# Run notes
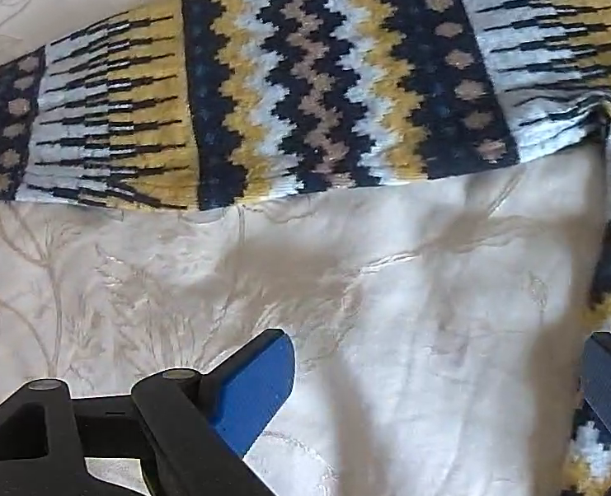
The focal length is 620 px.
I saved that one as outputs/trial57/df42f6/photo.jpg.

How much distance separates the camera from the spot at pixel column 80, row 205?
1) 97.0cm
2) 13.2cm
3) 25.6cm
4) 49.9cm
3)
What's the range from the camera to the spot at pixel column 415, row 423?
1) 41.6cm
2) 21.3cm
2)
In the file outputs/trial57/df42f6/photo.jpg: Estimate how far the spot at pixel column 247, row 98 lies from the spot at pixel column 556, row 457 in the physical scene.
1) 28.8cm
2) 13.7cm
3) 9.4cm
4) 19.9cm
4)
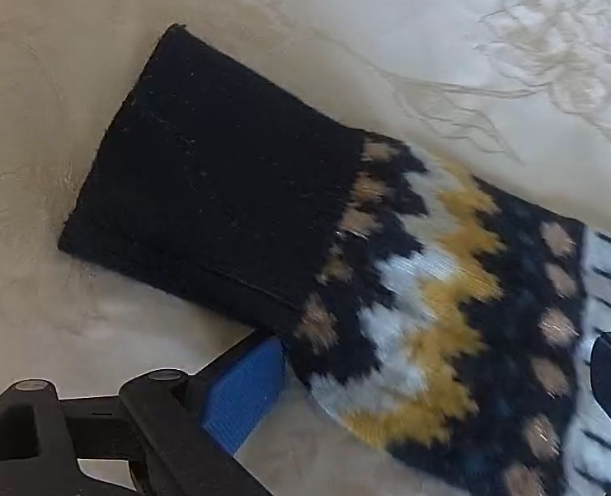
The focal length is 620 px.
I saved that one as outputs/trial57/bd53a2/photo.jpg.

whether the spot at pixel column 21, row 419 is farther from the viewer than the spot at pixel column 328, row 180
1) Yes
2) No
2)
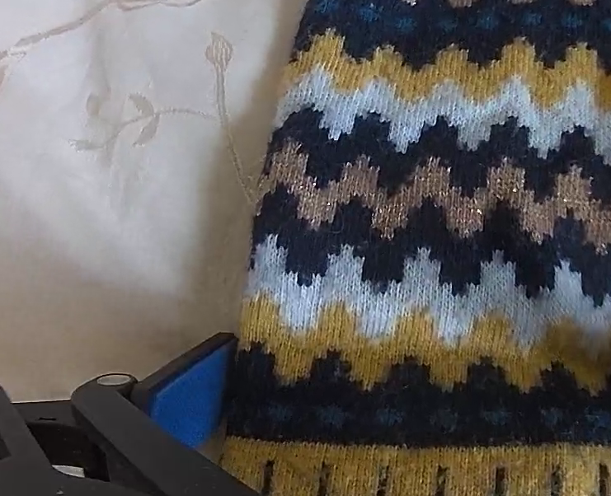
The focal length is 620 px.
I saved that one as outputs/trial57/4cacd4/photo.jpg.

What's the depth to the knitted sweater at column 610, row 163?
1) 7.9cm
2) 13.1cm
2)
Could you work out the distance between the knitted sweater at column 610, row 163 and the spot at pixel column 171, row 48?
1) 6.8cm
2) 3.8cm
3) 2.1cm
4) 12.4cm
4)
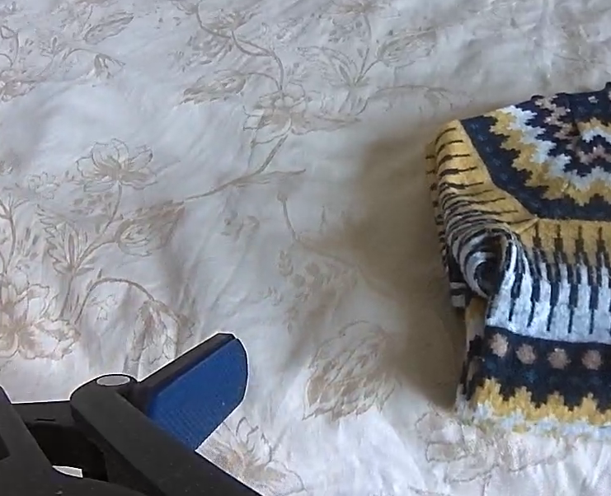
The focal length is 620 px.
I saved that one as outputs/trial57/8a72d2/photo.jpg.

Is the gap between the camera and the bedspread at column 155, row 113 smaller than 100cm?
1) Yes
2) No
1)
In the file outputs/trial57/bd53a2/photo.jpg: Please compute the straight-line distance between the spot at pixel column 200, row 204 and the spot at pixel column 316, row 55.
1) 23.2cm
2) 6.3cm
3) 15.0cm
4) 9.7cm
2)
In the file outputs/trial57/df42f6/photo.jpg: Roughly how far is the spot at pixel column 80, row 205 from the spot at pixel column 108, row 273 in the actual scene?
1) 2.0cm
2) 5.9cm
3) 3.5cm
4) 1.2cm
3)
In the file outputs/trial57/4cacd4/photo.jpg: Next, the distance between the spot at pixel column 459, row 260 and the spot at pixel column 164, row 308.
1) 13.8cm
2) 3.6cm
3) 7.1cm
3)
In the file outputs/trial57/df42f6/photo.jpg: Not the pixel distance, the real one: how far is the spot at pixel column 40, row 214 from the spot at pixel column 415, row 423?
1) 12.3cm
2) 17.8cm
2)
